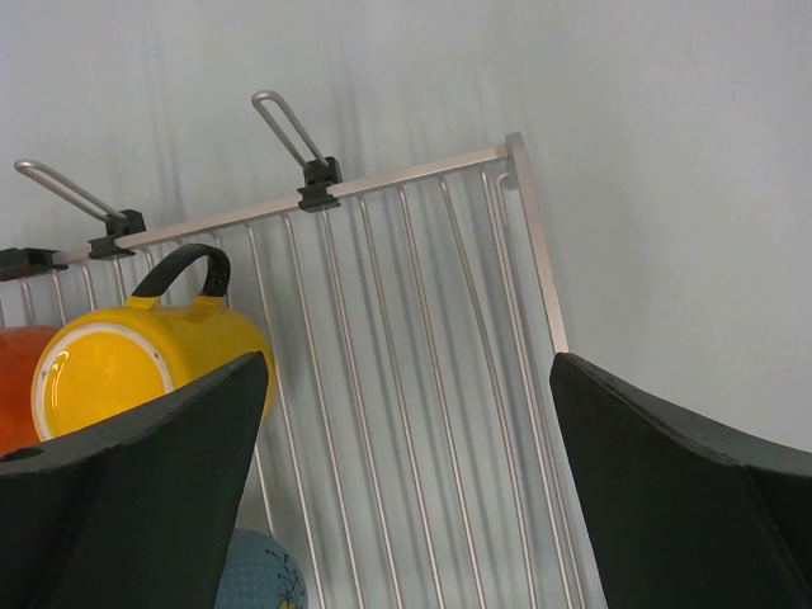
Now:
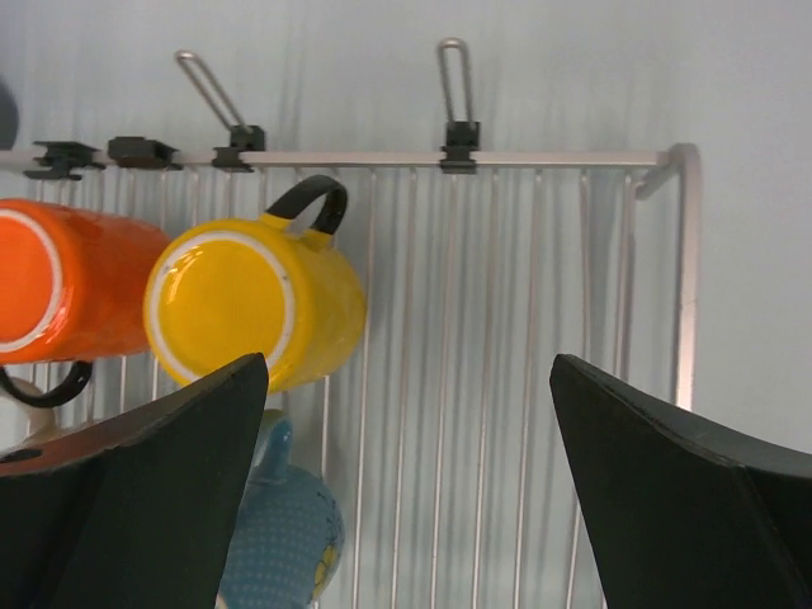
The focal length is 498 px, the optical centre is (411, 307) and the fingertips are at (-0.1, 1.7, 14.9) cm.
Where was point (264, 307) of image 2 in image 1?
[144, 389]
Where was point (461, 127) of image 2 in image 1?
[314, 166]
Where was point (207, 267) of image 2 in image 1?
[82, 363]
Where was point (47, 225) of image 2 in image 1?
out of view
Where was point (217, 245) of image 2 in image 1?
[87, 340]
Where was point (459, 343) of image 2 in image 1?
[380, 369]
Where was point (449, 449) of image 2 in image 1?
[394, 475]
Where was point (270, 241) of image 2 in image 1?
[137, 323]
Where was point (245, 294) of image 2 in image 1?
[124, 381]
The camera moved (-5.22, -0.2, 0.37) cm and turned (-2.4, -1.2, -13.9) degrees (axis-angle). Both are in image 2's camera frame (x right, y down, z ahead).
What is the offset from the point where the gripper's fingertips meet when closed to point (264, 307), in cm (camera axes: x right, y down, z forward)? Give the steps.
Same point in image 1: (144, 389)
Lens distortion: small
Corrected for the turn = (144, 389) rotated by (2.4, 1.2, 13.9) degrees = (149, 303)
Parallax in x = 149 - 264 = -115 px
Pixels from centre = 149 - 411 = -262 px
Depth = (focal length * move right - pixels from centre * move ahead) / parallax = (498 * (-5.22) - (-262) * 0.37) / (-115) = (-2599.56 - (-96.94)) / (-115) = -2502.62 / (-115) = 21.8 cm
Right of the camera = (x - centre x) * depth / focal length = (264 - 411) * 21.8 / 498 = -6.4 cm
Down from the camera = (y - centre y) * depth / focal length = (307 - 307) * 21.8 / 498 = 0.0 cm
Offset = (right, down, depth) - fingertips = (-6.4, 0.0, 21.8) - (-0.1, 1.7, 14.9) = (-6.3, -1.7, 6.9) cm
Between the fingers? no
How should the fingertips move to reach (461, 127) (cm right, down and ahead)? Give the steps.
Same point in image 1: (314, 166)
Lens distortion: small
Corrected for the turn = (314, 166) rotated by (2.4, 1.2, 13.9) degrees = (363, 126)
Parallax in x = 363 - 461 = -98 px
Pixels from centre = 363 - 411 = -48 px
Depth = (focal length * move right - pixels from centre * move ahead) / parallax = (498 * (-5.22) - (-48) * 0.37) / (-98) = (-2599.56 - (-17.76)) / (-98) = -2581.8 / (-98) = 26.3 cm
Right of the camera = (x - centre x) * depth / focal length = (461 - 411) * 26.3 / 498 = 2.6 cm
Down from the camera = (y - centre y) * depth / focal length = (127 - 307) * 26.3 / 498 = -9.5 cm
Offset = (right, down, depth) - fingertips = (2.6, -9.5, 26.3) - (-0.1, 1.7, 14.9) = (2.7, -11.2, 11.4) cm
Between the fingers? no
